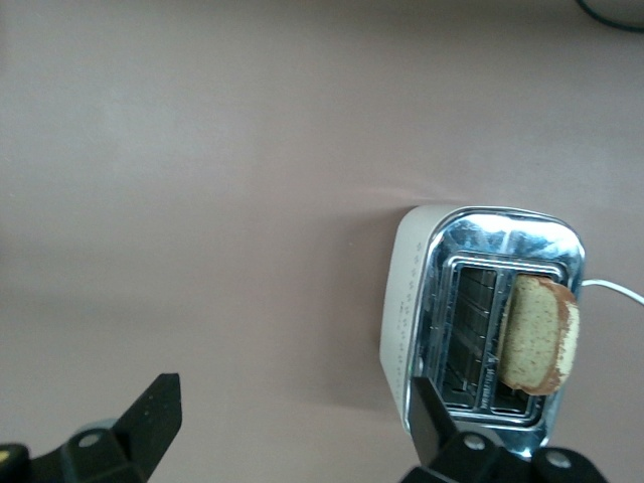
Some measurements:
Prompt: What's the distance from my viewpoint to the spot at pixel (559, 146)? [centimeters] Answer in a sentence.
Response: Measured from the camera, the spot at pixel (559, 146) is 52.4cm away.

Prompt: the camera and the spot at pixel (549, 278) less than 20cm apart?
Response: No

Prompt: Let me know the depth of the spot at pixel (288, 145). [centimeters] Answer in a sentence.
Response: The camera sees the spot at pixel (288, 145) at a depth of 51.8cm.

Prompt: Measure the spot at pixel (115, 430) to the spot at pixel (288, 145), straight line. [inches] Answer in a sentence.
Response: As the crow flies, the spot at pixel (115, 430) to the spot at pixel (288, 145) is 17.6in.

